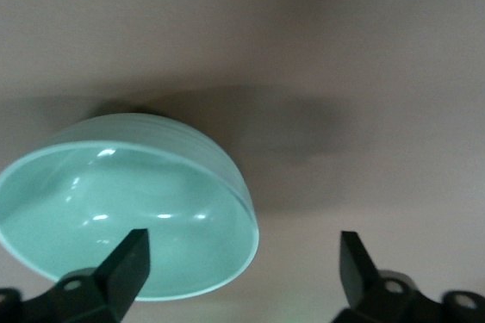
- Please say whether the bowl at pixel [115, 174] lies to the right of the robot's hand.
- No
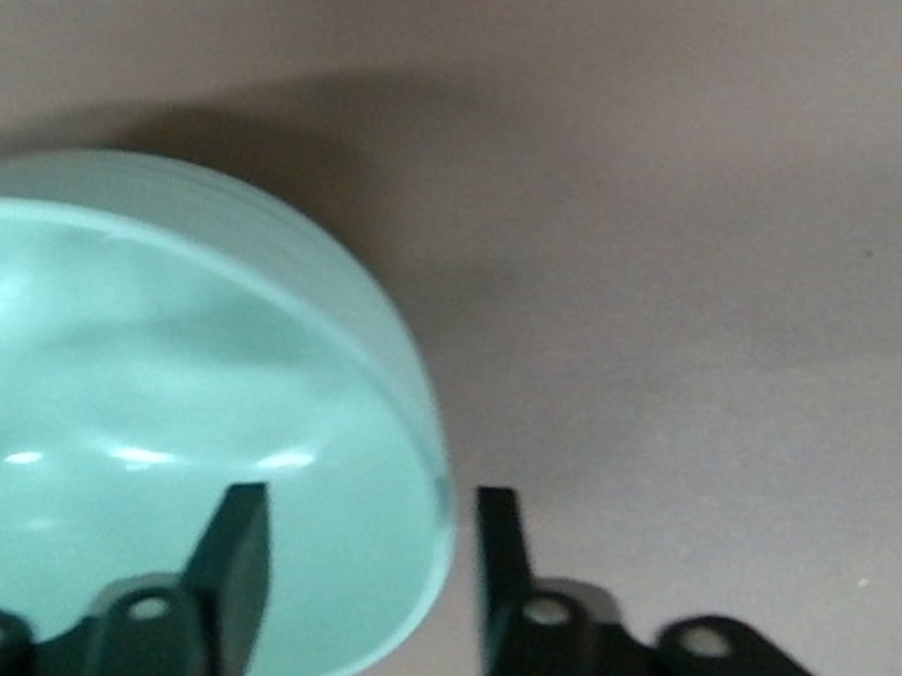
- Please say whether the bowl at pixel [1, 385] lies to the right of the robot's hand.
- No
